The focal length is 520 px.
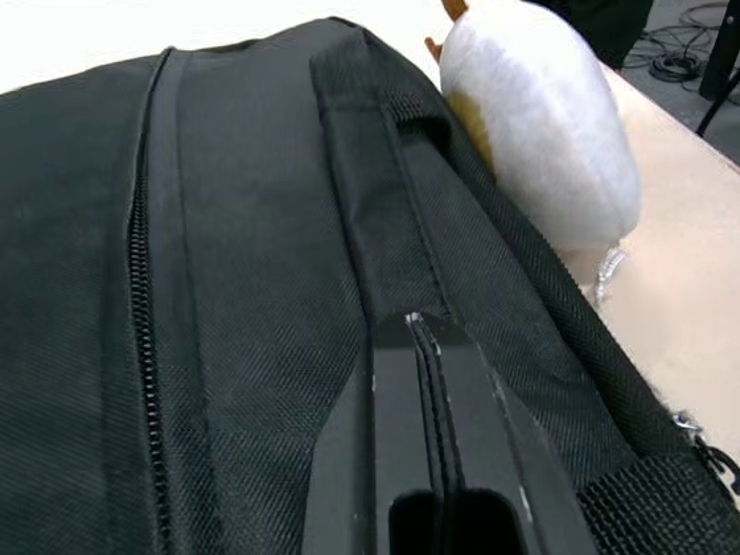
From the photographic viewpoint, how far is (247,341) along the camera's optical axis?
10.4 centimetres

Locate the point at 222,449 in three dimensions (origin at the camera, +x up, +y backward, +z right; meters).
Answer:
(-0.030, -0.089, -0.025)

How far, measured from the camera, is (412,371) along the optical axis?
73mm

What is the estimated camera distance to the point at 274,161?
0.473 ft

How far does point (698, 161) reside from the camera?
19.7cm

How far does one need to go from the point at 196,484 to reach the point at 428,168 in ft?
0.304

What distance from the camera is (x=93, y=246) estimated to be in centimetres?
13.0

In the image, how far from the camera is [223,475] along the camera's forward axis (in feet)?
0.281

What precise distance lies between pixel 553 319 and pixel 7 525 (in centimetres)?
11.0

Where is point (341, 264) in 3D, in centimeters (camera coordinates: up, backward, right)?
(0.3, -11.6, -0.6)

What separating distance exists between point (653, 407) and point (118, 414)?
0.318 feet

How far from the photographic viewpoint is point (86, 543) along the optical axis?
0.267 ft

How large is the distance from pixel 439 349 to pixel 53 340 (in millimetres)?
89

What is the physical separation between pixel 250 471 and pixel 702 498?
0.070 m

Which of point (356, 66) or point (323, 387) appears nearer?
point (323, 387)

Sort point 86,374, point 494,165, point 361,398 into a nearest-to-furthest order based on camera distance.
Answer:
point 361,398, point 86,374, point 494,165

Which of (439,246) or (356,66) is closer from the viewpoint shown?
(439,246)

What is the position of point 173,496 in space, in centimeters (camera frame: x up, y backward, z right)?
(-3.5, -8.3, -3.2)

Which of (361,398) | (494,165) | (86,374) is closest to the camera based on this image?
(361,398)

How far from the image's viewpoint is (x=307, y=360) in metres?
0.100

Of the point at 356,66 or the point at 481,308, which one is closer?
the point at 481,308

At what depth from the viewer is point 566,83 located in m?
0.138

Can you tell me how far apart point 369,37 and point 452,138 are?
57mm
